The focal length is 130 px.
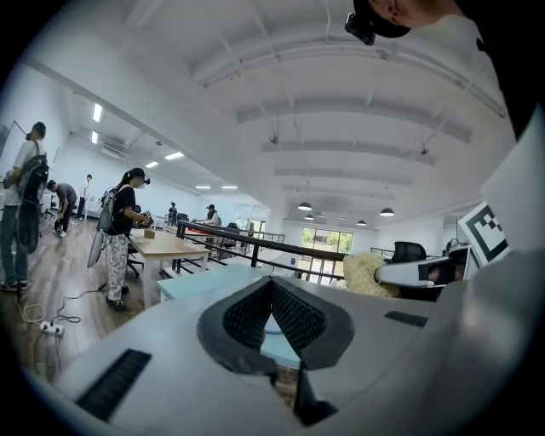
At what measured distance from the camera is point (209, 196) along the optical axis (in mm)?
6368

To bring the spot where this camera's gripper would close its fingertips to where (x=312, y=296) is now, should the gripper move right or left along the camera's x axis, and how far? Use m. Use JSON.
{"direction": "right", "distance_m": 0.018}

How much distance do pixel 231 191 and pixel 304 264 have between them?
5889 mm

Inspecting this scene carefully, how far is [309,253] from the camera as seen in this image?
1.216 meters

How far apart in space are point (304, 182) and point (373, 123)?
3581mm

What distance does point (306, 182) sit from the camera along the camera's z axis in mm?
5472

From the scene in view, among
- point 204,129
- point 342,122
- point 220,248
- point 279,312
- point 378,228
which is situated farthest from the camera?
point 378,228

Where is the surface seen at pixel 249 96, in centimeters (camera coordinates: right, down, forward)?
(-42.9, -242.6, 208.4)

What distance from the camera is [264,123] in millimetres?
2824

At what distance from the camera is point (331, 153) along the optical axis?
11.631ft

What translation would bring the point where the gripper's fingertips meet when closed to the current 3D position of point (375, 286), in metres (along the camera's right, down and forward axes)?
(0.139, 0.049, 0.025)

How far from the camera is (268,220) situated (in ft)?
19.650

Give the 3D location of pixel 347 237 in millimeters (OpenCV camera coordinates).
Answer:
(4233, 1289, 6361)

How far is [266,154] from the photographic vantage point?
419.8cm

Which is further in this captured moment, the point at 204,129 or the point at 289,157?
the point at 289,157

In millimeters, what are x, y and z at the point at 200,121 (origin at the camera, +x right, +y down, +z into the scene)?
(-1287, -1700, 1877)

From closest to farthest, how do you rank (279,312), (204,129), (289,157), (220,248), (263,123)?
(279,312) → (220,248) → (204,129) → (263,123) → (289,157)

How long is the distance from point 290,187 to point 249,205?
7.061 ft

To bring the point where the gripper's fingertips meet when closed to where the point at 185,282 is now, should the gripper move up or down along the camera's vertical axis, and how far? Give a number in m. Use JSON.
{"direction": "down", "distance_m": 0.333}

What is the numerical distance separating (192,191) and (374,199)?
8984mm

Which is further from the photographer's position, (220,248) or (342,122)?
(342,122)

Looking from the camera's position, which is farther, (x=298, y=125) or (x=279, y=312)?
(x=298, y=125)

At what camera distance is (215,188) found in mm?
6350

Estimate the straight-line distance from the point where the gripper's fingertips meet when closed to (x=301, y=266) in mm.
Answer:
8029

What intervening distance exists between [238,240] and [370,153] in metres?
4.018

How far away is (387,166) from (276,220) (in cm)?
524.5

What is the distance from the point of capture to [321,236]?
6.633 m
